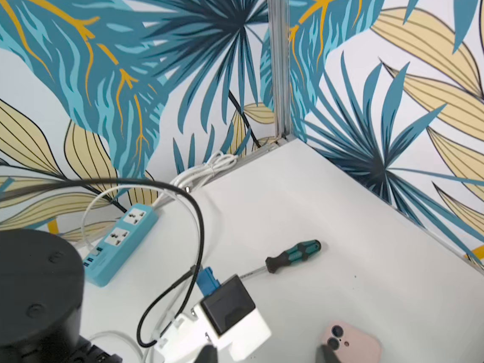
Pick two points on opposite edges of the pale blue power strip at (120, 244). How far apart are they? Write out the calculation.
Physical size ≈ 5.6 cm
Endpoints: (107, 234), (131, 253)
Size in the image = √((131 - 107)² + (253 - 234)²) = 31 px
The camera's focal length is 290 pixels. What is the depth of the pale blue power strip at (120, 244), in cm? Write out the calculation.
Distance = focal length × physical size / size in the image = 290 × 5.6 / 31 = 52.4 cm
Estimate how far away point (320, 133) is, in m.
0.69
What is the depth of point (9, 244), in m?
0.13
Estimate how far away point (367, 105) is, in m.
0.55
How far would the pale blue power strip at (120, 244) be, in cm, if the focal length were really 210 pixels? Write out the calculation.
Distance = focal length × physical size / size in the image = 210 × 5.6 / 31 = 37.9 cm
